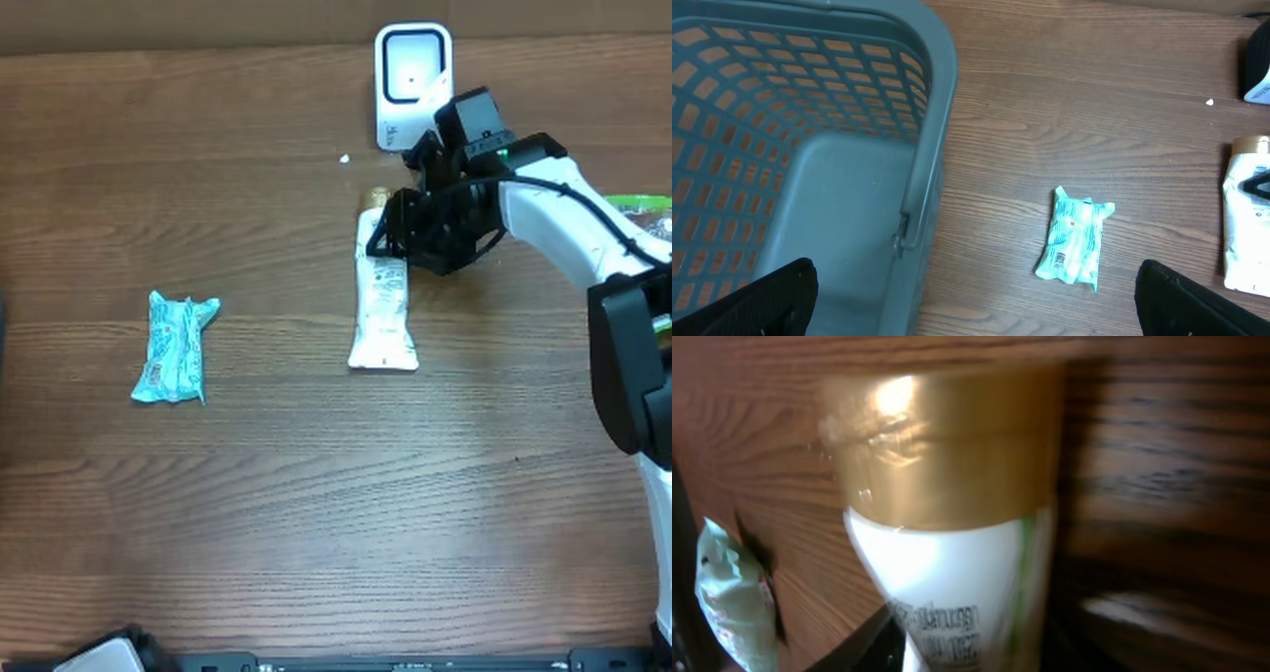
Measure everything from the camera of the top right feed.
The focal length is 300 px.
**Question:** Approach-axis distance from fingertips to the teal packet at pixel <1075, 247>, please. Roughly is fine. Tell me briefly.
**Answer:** Roughly 24 cm.

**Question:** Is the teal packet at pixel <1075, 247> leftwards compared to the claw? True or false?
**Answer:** false

